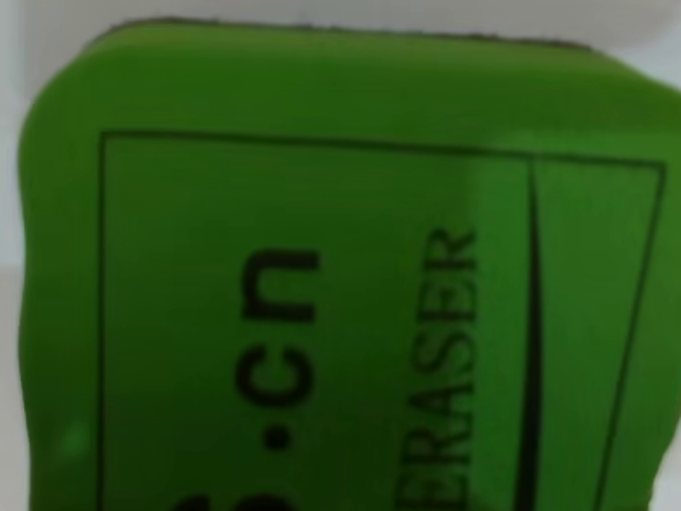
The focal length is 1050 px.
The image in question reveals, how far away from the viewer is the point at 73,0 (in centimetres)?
17.7

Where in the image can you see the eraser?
(371,401)

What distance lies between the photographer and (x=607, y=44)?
182 mm

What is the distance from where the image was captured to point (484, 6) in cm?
17.9

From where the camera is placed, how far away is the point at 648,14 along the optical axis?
0.592 ft
